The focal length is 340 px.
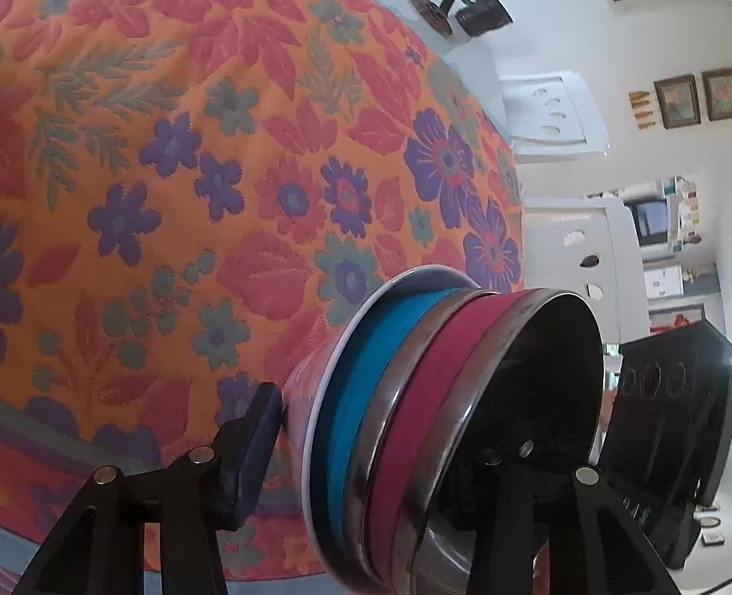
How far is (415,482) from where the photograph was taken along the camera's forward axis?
0.06 metres

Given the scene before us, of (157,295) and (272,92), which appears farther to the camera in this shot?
(272,92)

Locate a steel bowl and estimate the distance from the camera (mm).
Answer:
[529,409], 128 mm

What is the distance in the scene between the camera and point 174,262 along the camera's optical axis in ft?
0.38

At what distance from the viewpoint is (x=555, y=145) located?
0.65 metres

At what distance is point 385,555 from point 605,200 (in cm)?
77.4

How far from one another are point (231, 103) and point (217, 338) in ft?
0.37

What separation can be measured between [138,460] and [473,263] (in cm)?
26.6

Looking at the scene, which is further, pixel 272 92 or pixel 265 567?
pixel 272 92

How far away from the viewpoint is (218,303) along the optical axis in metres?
0.13

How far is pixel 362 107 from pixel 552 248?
1.829 feet

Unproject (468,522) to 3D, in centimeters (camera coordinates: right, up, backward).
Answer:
(2.6, -5.5, -6.7)

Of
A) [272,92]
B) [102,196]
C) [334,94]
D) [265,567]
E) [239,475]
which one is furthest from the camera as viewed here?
[334,94]

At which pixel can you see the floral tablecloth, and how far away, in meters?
[217,168], 0.132 meters

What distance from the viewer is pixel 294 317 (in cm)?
15.2

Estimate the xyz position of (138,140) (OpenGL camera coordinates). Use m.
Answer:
(-0.093, 0.066, -0.106)

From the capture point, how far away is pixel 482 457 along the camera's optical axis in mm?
79

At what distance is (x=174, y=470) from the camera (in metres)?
0.07

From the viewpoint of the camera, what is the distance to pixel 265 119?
152 millimetres
